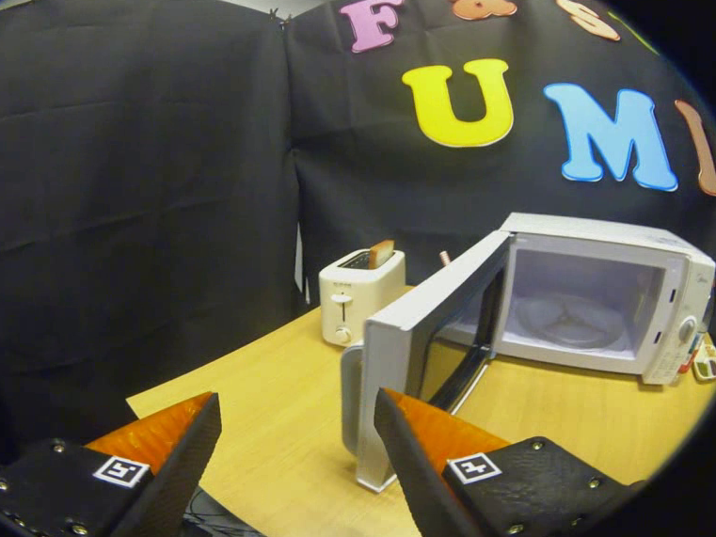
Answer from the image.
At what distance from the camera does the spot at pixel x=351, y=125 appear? 90.7 centimetres
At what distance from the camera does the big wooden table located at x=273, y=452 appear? 30.6 centimetres
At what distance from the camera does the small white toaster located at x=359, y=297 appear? 51.9 centimetres
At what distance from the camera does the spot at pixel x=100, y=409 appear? 52.7 centimetres
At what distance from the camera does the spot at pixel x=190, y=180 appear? 71.9 centimetres
